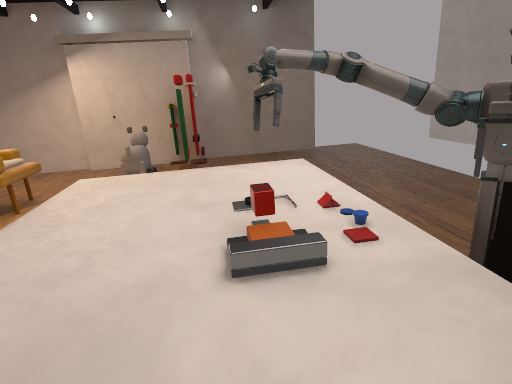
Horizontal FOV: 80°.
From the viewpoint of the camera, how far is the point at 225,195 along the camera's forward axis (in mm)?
1828

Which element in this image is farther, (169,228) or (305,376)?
(169,228)

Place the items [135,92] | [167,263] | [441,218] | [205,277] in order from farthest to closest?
[135,92]
[441,218]
[167,263]
[205,277]

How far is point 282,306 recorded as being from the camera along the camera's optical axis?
32.89 inches

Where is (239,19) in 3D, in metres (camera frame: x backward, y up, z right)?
(-6.578, 3.696, -0.354)

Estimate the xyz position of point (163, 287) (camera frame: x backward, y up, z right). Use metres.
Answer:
(-0.957, -0.298, -0.288)

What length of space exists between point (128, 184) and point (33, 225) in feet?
2.435

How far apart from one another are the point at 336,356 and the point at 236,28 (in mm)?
7130

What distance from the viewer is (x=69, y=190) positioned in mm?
2173

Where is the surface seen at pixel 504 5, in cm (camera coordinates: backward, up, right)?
(-578.6, 351.5, 468.4)

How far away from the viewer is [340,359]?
658 millimetres

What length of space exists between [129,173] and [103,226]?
3.590 meters

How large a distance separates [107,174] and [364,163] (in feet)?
16.704

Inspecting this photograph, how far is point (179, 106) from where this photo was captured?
5659mm

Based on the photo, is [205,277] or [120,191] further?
[120,191]

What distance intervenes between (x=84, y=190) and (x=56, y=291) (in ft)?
4.407

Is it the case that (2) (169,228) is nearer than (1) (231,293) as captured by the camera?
No

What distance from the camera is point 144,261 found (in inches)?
44.22

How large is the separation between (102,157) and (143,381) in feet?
22.652

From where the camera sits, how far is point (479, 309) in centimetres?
77.6

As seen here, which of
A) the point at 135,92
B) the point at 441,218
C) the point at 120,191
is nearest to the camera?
the point at 120,191

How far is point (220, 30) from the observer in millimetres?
6581

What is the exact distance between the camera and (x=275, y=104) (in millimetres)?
1111
